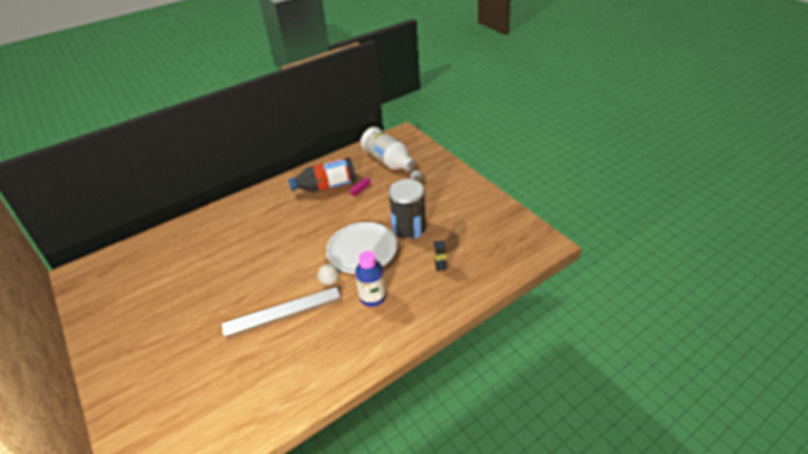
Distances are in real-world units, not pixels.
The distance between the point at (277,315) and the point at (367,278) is 7.3 in.
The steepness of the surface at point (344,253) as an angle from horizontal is 1°.
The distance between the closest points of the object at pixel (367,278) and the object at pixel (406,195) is 5.2 in.
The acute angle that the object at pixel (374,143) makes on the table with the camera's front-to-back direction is 36°.
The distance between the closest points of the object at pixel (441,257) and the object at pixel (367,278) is 4.3 in.
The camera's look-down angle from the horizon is 43°.
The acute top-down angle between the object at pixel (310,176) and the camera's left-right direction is 19°.
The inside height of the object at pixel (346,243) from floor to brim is 0.3 in.
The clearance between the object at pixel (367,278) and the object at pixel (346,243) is 1.1 in.
